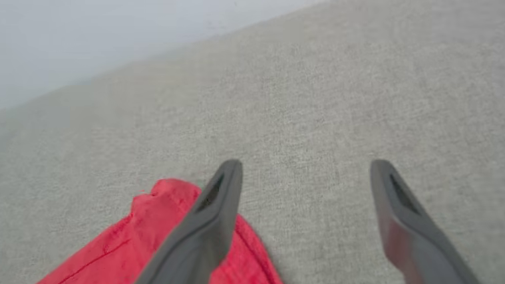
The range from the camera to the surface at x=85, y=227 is 10 inches.
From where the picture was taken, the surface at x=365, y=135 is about 8 inches away.
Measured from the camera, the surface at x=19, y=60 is 25 inches away.
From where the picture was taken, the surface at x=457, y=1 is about 10 inches away.
